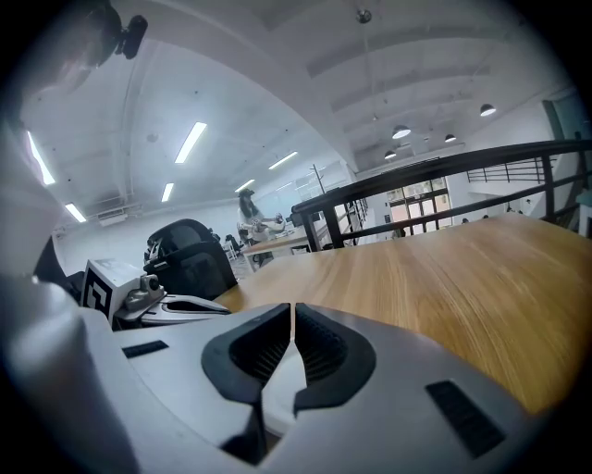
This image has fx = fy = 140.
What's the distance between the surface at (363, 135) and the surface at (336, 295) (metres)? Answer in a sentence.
They're about 6.72 meters apart.
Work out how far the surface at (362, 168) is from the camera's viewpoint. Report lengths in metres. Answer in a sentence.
Its depth is about 6.32 meters.
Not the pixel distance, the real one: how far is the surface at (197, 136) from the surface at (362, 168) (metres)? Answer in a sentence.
It's about 7.06 meters.
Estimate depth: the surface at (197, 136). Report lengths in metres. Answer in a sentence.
That's 1.83 meters.
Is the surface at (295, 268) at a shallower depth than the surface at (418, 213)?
Yes
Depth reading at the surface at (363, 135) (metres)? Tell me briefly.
Maybe 4.68 meters.
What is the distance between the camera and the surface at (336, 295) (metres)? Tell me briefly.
Roughly 0.31 meters from the viewpoint.
